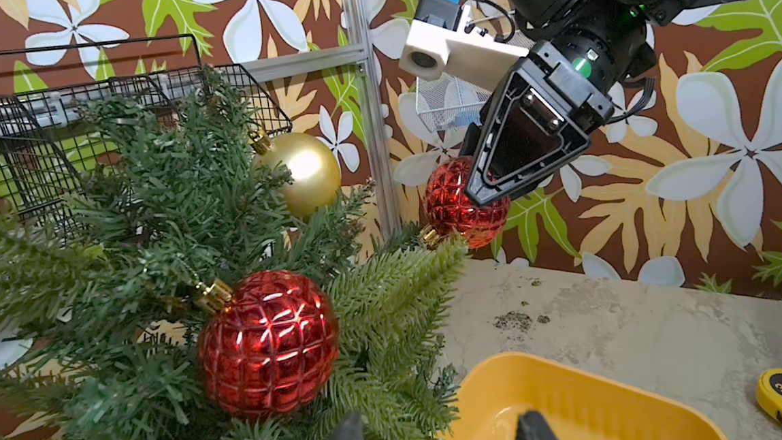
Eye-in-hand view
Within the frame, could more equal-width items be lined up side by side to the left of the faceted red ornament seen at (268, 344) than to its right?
no
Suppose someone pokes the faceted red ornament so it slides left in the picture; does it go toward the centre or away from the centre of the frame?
away from the centre
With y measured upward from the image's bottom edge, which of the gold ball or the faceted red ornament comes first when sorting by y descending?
the gold ball
